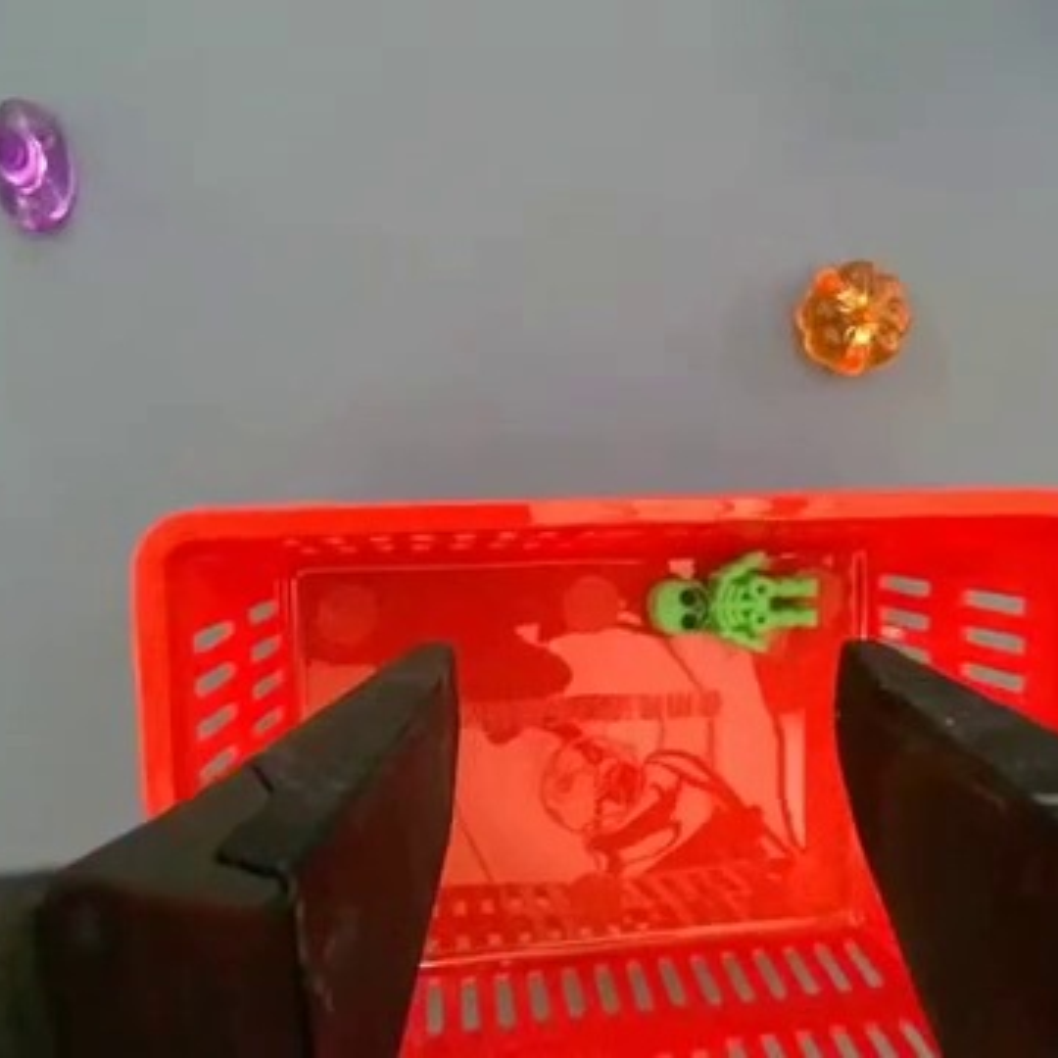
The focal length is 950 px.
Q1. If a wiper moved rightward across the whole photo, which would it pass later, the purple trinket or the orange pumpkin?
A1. the orange pumpkin

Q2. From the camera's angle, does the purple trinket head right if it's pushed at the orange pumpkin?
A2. yes

